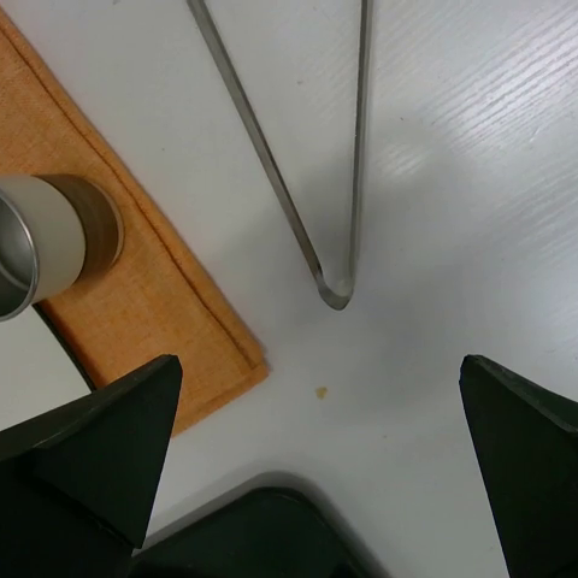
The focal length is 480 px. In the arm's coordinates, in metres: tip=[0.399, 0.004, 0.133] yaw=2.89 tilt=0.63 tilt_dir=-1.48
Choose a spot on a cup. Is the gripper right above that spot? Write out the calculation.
Cup: pixel (4, 267)
Where the gripper would land: (378, 269)
Offset right in the image ~ -0.215 m
Offset up in the image ~ 0.002 m
Image right, in the arm's axes = (cos(yaw), sin(yaw)) = (cos(2.89), sin(2.89)) = (-0.969, 0.249)
Image up, in the arm's axes = (-sin(yaw), cos(yaw)) = (-0.249, -0.969)
Move = offset right * image right + offset up * image up = -0.215 * (-0.969, 0.249) + 0.002 * (-0.249, -0.969) = (0.208, -0.055) m
Goal = tip + move = (0.399, 0.004) + (0.208, -0.055) = (0.607, -0.051) m
Distance to move = sqrt(0.208**2 + (-0.055)**2) = 0.215 m
Lined up (within 0.02 m)? 0.215 >= 0.02, so no
